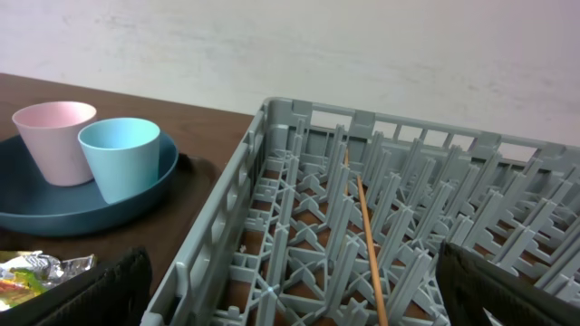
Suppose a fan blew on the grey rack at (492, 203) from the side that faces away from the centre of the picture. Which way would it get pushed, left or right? Left
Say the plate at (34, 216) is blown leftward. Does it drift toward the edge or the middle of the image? The edge
